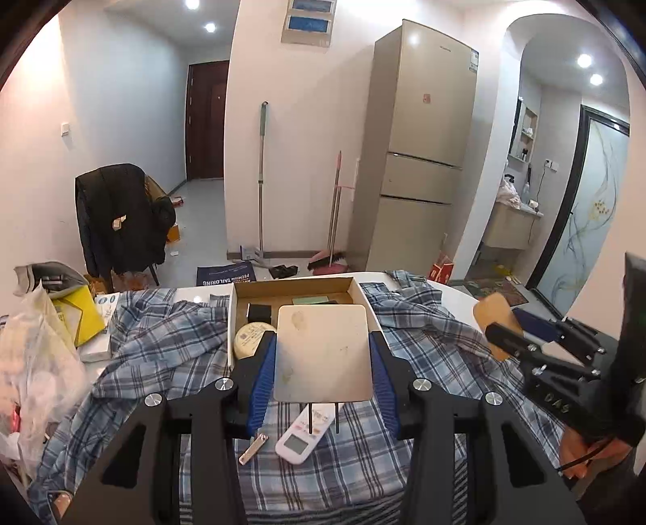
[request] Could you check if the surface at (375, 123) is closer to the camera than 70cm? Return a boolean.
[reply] False
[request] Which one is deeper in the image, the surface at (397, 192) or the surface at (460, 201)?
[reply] The surface at (460, 201) is further away.
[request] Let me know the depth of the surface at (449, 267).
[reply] About 168cm.
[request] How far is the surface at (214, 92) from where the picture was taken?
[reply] 292cm.
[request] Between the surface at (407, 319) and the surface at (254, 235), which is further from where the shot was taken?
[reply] The surface at (254, 235), by depth.
